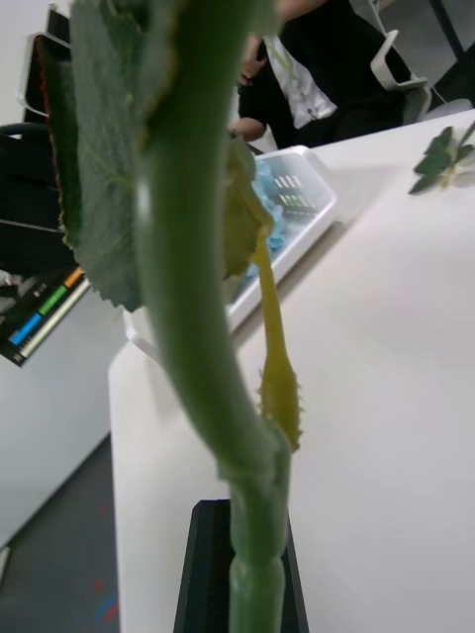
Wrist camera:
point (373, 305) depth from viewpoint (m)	0.411
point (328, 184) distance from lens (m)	0.543
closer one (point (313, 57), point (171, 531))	point (171, 531)
